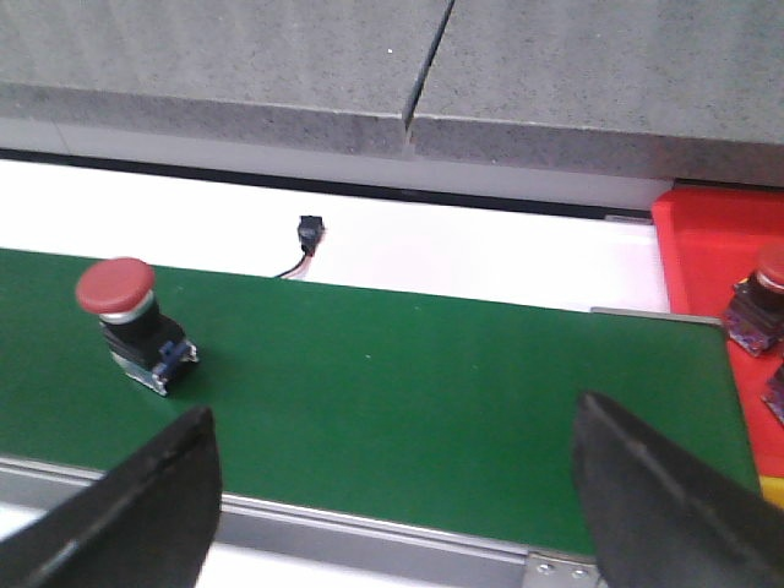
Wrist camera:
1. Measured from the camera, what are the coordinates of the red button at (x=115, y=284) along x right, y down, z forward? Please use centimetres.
-13.3, 0.2, 29.7
